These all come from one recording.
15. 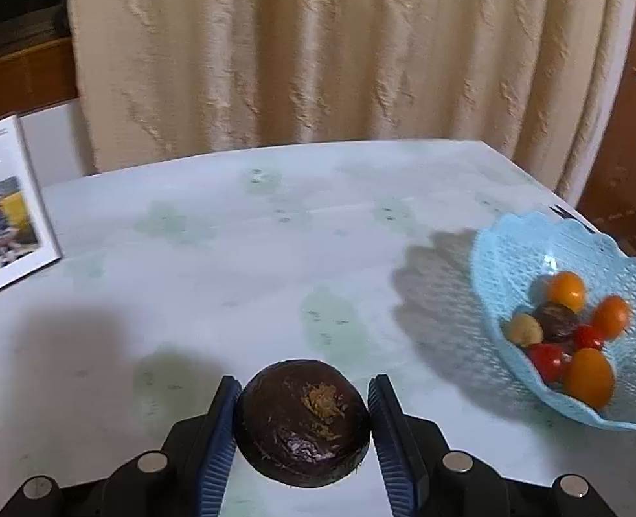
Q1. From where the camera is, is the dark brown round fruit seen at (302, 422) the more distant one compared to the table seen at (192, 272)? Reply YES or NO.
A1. NO

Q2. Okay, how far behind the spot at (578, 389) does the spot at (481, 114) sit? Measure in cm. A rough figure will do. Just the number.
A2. 59

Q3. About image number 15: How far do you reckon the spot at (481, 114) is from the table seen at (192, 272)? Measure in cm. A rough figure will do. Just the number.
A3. 76

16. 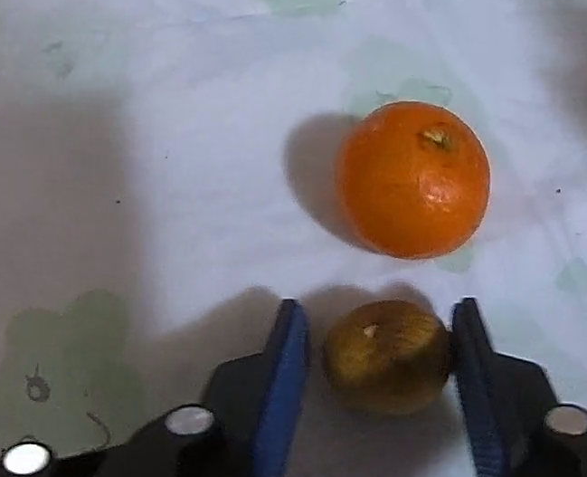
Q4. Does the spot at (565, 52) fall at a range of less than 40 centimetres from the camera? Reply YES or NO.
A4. YES

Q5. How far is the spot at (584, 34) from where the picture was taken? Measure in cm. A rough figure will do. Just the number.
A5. 19

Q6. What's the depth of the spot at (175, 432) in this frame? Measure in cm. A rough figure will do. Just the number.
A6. 8

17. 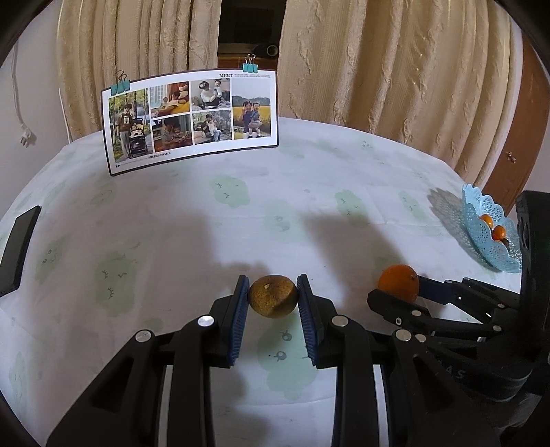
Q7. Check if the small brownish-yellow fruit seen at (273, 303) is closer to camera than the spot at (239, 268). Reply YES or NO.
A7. YES

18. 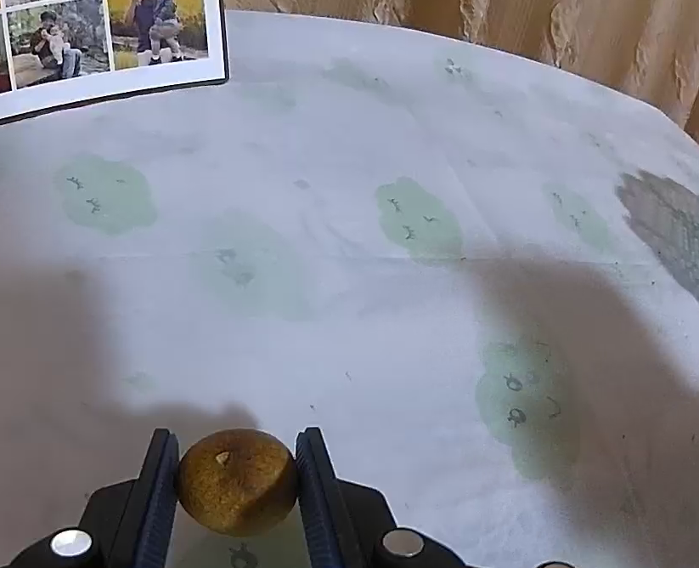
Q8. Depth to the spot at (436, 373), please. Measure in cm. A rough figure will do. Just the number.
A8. 19

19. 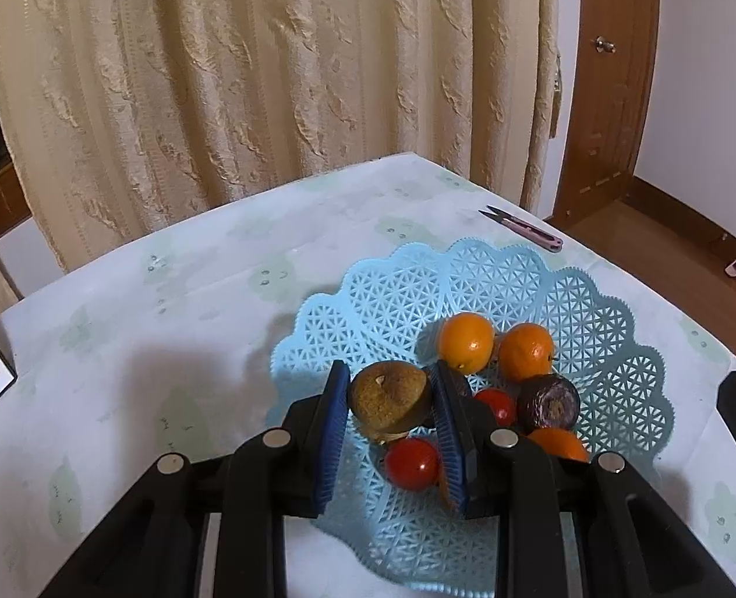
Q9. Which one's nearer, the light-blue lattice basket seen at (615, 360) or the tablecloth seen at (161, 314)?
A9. light-blue lattice basket

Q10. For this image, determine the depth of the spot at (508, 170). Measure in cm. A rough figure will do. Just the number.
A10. 83

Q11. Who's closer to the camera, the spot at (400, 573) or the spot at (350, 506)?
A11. spot at (400, 573)

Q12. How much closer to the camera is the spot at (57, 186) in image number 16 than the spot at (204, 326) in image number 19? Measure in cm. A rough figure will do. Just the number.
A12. 12

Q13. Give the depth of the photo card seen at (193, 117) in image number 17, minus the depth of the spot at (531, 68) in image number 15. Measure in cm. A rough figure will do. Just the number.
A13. -44

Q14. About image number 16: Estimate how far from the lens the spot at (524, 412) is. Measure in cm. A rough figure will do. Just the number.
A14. 8

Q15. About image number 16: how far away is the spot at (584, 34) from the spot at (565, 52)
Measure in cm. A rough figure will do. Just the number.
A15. 2

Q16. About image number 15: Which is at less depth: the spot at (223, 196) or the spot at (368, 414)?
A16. spot at (368, 414)

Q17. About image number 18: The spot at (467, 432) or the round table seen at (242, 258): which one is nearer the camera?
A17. spot at (467, 432)

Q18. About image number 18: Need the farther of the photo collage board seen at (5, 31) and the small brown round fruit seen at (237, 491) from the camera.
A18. photo collage board

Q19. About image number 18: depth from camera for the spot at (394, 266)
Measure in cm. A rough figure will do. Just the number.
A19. 23

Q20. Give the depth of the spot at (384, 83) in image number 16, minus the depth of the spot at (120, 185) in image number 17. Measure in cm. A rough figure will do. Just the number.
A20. -6

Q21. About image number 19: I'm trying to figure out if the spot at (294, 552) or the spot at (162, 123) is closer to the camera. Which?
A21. spot at (294, 552)

